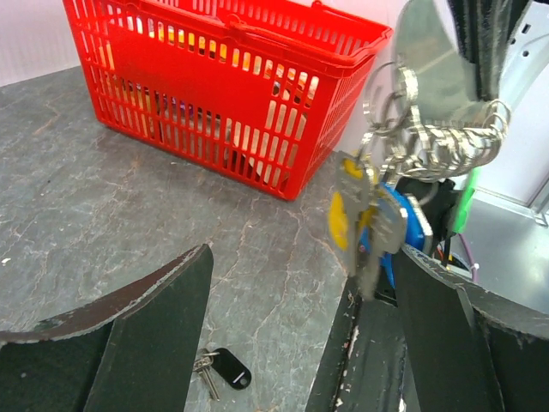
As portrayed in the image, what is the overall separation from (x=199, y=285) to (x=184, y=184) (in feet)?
1.528

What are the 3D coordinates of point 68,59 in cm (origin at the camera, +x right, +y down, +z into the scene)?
(-44.8, -32.0, 84.6)

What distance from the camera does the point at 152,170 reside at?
1.951 feet

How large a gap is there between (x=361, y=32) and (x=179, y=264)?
2.157 ft

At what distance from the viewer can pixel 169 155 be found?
635 millimetres

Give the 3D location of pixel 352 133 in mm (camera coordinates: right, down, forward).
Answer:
(160, -149, 751)

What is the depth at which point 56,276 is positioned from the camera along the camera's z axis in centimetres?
41.4

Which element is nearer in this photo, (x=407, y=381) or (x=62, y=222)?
(x=407, y=381)

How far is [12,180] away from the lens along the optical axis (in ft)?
1.715

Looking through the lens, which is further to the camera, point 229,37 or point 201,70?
point 201,70

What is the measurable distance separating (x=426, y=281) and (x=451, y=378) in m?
0.027

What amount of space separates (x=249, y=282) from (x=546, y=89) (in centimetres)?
60.4

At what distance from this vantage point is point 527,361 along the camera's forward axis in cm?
5.7

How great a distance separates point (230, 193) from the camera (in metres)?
0.580

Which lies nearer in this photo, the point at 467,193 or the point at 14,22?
the point at 467,193

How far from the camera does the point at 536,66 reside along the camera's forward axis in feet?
1.110

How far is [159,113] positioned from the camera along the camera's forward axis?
58.8cm

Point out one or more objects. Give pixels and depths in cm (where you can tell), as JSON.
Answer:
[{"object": "black-capped key", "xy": [229, 367], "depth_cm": 35.8}, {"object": "rings", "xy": [452, 142]}]
